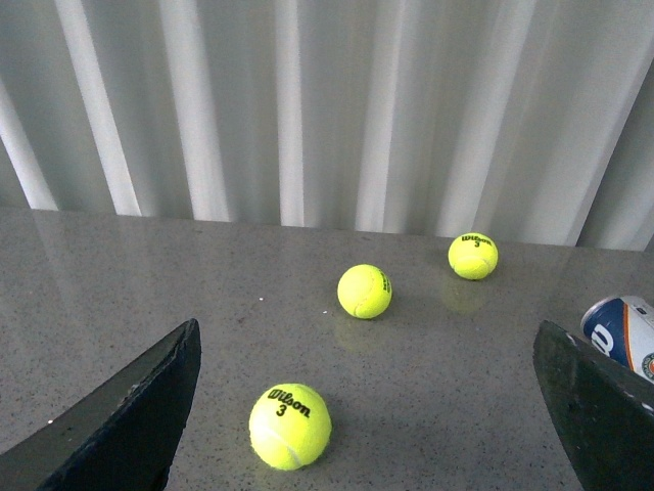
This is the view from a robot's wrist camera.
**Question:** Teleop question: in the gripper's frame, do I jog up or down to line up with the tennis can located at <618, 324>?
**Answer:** down

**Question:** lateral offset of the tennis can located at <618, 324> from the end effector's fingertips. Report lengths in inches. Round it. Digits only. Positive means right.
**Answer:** 11

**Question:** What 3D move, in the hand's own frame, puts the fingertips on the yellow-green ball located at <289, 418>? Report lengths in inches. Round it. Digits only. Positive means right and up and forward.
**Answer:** -1, -8, 5

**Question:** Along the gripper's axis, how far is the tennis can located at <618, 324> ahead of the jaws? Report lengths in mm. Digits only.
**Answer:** 244

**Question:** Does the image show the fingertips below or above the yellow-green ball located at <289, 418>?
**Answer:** above

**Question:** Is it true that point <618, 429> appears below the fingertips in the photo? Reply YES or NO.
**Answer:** YES

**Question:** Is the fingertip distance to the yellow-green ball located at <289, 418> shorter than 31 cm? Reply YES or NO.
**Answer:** YES

